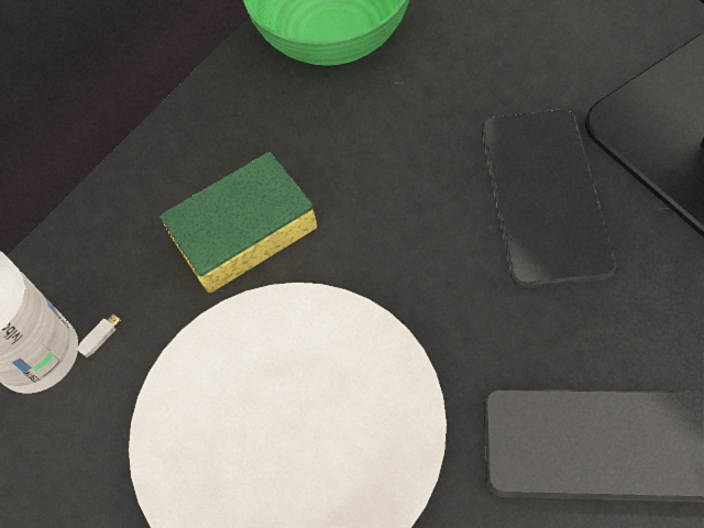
further back: the sponge at pixel (240, 221) or point (618, 480): sponge at pixel (240, 221)
farthest of point (230, 378) and point (272, 91): point (272, 91)
the plate at pixel (288, 417) depth estimate (m): 0.552
the plug at pixel (98, 336) observed depth (m): 0.594
the plate at pixel (288, 417) distance from the plug at pixel (98, 336) (m): 0.160
farther object (point (612, 68) | point (351, 364)): point (612, 68)
point (230, 289) depth (from camera) (m): 0.610
